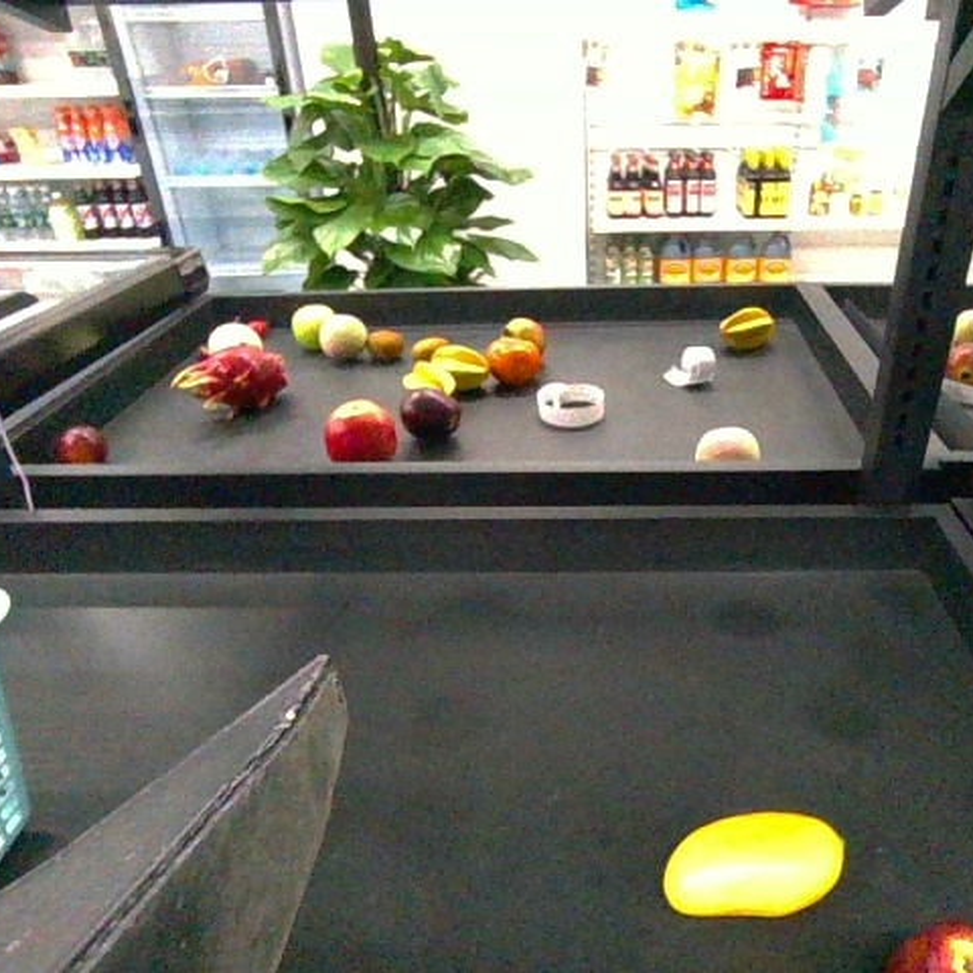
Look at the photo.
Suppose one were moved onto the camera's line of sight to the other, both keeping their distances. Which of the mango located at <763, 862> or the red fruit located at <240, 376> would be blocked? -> The red fruit
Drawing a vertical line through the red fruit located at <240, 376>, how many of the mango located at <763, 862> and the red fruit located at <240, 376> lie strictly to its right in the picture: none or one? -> One
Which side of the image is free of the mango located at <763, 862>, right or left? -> Left
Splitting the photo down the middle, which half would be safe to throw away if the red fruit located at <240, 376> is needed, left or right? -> Right
